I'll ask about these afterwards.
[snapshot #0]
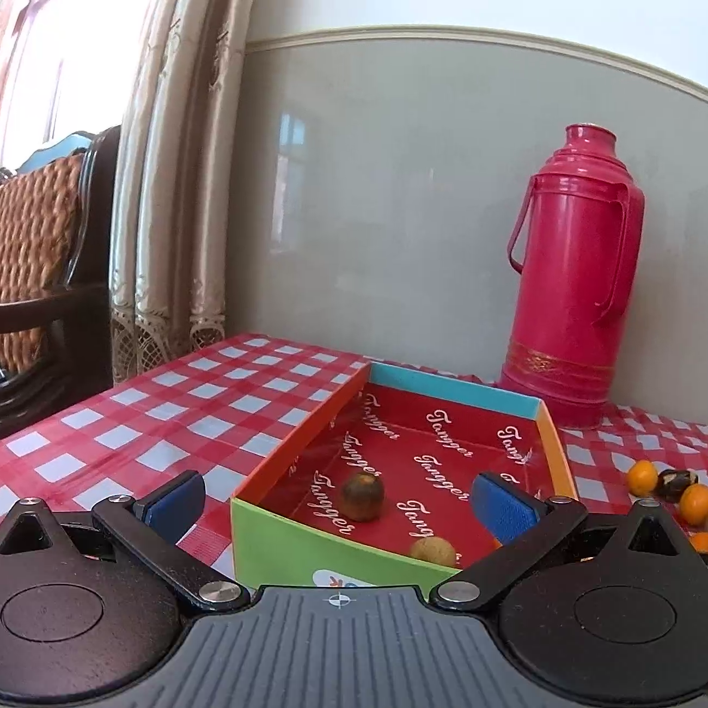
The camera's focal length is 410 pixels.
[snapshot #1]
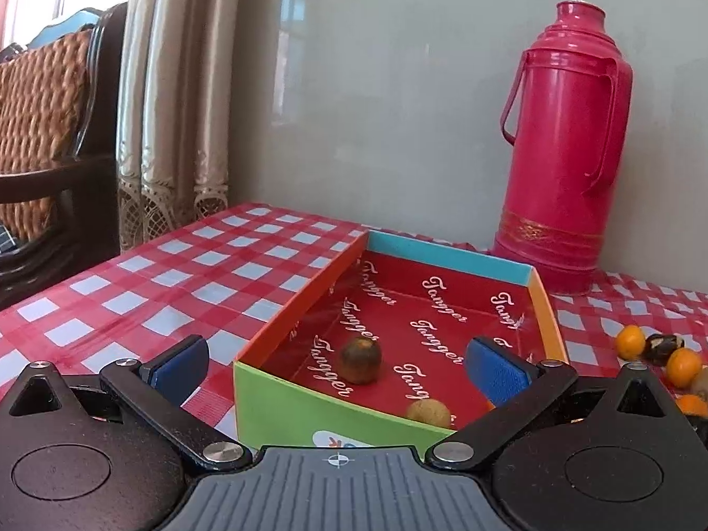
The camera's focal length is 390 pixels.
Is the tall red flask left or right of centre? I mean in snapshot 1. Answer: Right
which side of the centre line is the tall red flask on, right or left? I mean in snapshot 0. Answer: Right
